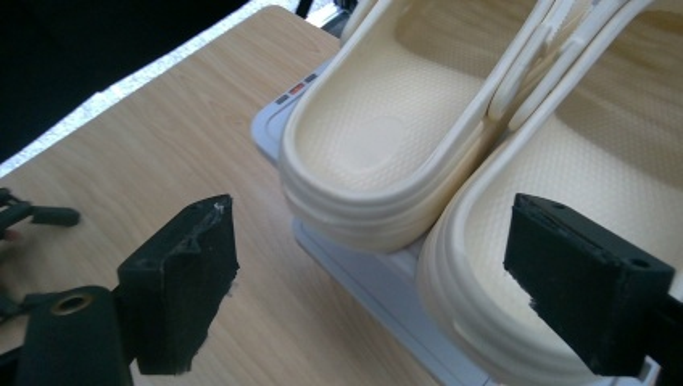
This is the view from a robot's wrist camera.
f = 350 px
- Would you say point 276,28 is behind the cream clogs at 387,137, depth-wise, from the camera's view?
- yes
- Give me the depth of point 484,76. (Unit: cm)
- Around 20.0 cm.
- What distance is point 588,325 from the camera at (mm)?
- 70 mm or so.
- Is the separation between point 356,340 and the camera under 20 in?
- yes
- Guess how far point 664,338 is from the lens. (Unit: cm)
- Somewhere near 6.2 cm.
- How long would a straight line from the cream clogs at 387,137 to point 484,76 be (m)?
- Straight line: 0.075 m.
